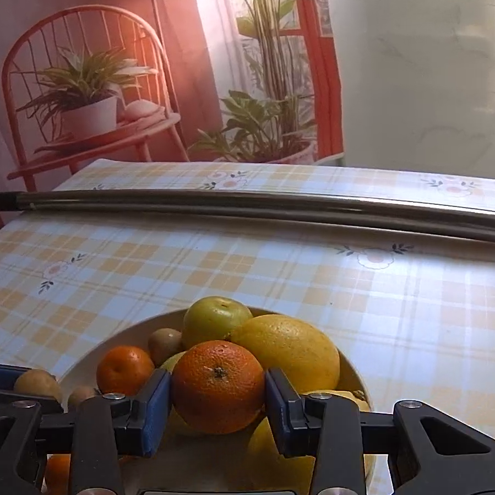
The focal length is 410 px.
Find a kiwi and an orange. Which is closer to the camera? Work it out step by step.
Kiwi: at (38, 385), depth ≈ 18.2 cm
Orange: at (217, 385), depth ≈ 13.2 cm
Compare the depths: 13.2 < 18.2
Closer to the camera: orange
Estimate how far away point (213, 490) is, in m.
0.196
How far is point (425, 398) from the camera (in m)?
0.215
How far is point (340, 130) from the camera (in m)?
1.180
